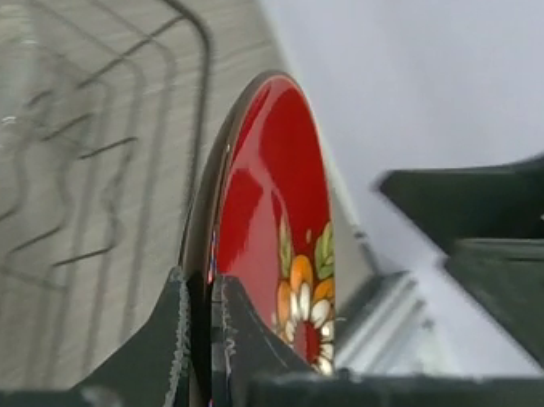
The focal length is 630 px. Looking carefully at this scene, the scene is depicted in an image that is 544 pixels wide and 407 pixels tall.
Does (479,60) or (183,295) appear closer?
(183,295)

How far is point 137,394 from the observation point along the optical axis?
0.076 m

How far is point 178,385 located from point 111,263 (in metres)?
0.405

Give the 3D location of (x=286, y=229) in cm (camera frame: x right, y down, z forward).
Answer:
(0.5, 0.9, 21.8)

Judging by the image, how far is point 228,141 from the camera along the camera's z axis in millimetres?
150

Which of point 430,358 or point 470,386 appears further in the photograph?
point 430,358

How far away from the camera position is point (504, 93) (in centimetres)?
69.7

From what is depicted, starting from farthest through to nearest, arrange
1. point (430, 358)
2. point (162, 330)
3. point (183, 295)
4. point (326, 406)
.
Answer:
point (430, 358)
point (183, 295)
point (162, 330)
point (326, 406)

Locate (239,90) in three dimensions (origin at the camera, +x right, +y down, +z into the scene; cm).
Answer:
(-3.4, -11.6, 64.9)

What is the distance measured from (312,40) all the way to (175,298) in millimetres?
710

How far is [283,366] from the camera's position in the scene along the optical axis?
0.089m

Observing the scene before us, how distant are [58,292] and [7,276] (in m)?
0.040

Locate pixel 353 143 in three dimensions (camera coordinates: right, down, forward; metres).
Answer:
(0.102, -0.076, 0.807)

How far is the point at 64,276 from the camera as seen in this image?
43.6cm

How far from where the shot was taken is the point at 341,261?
0.751 metres

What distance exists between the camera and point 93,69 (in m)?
0.504

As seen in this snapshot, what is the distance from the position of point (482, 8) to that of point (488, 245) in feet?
1.744

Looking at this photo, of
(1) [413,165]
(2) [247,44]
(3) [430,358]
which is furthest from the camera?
(3) [430,358]

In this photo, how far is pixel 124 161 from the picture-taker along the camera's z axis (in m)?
0.506

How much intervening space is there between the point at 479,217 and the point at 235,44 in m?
0.412

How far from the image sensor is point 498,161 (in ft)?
2.375

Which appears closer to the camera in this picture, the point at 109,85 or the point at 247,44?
the point at 109,85

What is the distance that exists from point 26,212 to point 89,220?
5.2 centimetres
